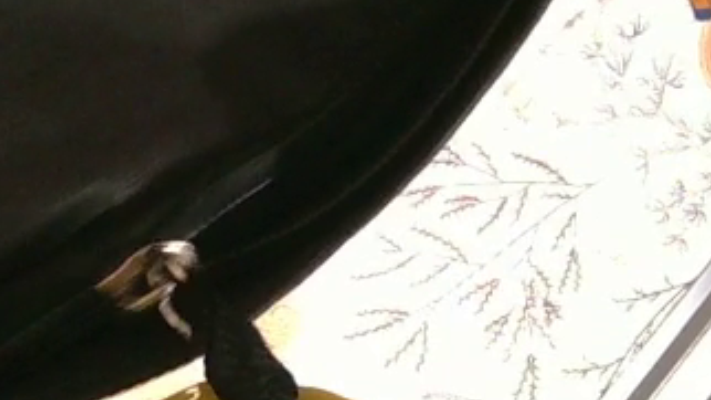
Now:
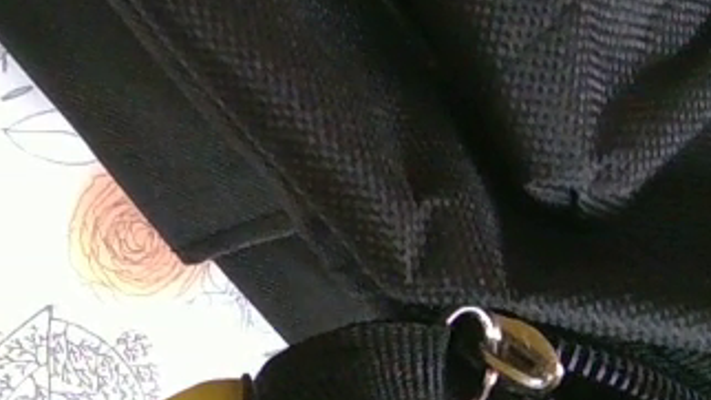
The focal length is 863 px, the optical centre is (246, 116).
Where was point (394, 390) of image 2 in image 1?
moved
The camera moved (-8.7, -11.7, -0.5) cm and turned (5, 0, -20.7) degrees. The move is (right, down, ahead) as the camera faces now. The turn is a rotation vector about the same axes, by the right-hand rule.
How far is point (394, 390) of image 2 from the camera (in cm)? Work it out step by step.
Match in image 1: it moved, so can't triangulate
Depth ≈ 7.7 cm
